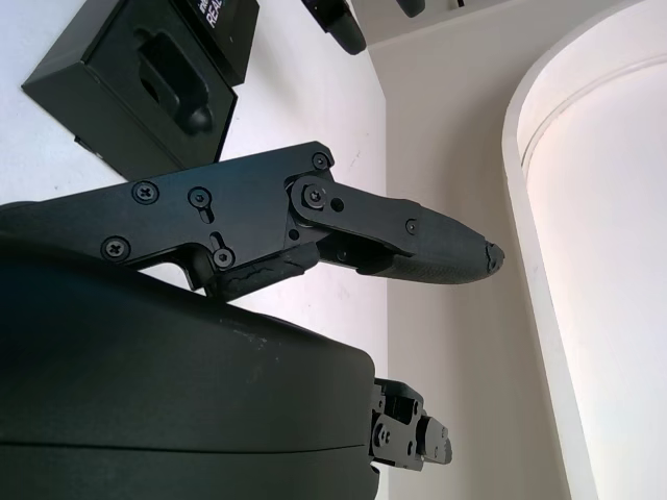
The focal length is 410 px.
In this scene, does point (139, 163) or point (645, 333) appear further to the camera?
point (645, 333)

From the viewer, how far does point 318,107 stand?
0.549m

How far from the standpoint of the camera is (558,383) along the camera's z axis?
565 millimetres

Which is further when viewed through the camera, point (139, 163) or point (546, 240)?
point (546, 240)

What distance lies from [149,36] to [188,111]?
0.137 ft

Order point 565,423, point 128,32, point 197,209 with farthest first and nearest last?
point 565,423 > point 128,32 > point 197,209

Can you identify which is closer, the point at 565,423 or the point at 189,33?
the point at 189,33

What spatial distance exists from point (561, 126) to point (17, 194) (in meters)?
0.887

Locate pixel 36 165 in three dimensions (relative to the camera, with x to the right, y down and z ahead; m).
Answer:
(-0.138, -0.039, 0.183)

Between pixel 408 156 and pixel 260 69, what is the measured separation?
55.5cm

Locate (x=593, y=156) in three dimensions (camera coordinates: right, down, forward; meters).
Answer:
(0.469, -0.176, 0.759)

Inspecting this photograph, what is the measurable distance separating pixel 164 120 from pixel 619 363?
0.693 m

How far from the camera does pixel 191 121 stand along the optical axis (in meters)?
0.234

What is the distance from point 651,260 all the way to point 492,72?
53.6 centimetres

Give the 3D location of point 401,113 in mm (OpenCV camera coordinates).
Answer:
(141, -326, 967)

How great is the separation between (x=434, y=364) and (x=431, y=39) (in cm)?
81.9

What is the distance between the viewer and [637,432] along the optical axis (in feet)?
1.880

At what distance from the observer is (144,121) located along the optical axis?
0.201 meters

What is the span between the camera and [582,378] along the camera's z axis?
0.623 metres

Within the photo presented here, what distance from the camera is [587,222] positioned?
0.713 metres

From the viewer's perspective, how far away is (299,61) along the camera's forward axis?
19.91 inches

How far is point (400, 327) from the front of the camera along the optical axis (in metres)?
0.748

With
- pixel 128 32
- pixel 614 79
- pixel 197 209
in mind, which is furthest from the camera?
pixel 614 79
